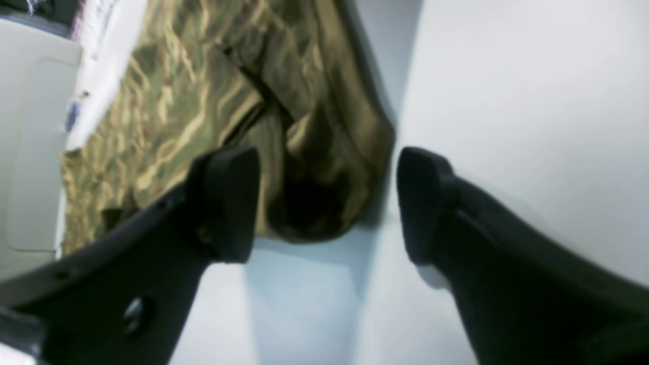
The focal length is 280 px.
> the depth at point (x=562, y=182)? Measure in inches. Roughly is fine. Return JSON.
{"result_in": 3}
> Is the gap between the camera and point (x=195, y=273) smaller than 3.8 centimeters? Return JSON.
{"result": false}
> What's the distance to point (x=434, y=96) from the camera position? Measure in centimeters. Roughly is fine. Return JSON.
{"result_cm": 12}
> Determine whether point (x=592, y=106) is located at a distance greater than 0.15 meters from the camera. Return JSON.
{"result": false}
